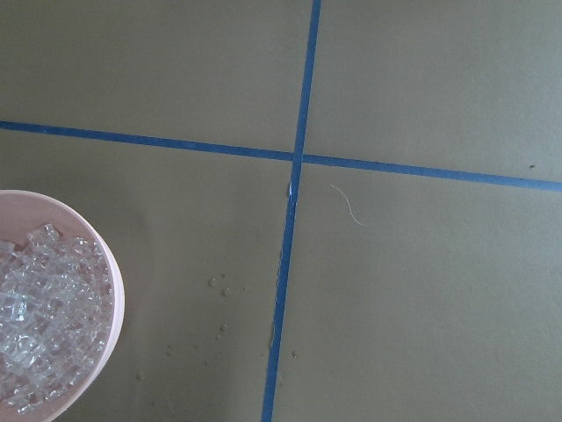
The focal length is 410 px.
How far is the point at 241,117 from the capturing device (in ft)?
1.530

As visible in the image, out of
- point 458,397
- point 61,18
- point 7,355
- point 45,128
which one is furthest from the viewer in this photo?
point 61,18

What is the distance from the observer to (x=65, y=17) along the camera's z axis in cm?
49.4

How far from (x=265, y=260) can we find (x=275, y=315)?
0.057m

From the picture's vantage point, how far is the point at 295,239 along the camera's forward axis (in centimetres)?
43.6

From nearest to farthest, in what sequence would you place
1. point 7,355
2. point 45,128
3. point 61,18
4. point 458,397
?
point 7,355 → point 458,397 → point 45,128 → point 61,18

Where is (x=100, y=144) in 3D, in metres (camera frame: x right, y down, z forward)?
(-0.205, -0.074, 0.459)

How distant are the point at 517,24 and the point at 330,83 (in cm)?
24.3

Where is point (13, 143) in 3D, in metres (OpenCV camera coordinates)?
(-0.305, -0.075, 0.459)

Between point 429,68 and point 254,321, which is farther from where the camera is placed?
point 429,68

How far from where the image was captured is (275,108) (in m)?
0.469

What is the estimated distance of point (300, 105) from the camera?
0.469m

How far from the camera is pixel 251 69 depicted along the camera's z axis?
47.9cm

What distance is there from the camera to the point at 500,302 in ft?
1.386

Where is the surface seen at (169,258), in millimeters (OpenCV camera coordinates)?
(-119, 52, 432)

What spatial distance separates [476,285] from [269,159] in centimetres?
25.9

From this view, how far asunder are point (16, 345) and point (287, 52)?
0.409 m

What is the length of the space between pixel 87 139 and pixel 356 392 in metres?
0.398

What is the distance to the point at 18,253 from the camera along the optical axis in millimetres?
398

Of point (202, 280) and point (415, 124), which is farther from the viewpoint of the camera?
point (415, 124)

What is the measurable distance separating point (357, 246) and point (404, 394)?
0.153 m

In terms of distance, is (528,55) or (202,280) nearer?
(202,280)

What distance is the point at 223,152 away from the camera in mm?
457
